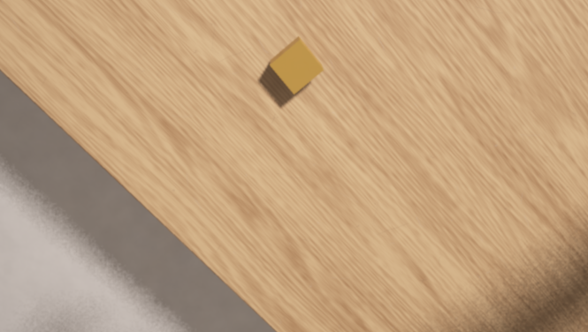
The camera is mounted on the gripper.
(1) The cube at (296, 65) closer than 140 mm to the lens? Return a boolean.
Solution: False
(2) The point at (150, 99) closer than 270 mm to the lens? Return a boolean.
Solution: False
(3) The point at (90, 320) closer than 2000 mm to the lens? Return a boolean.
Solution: True
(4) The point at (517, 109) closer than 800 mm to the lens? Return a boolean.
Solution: True
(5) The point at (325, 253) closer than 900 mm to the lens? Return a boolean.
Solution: True
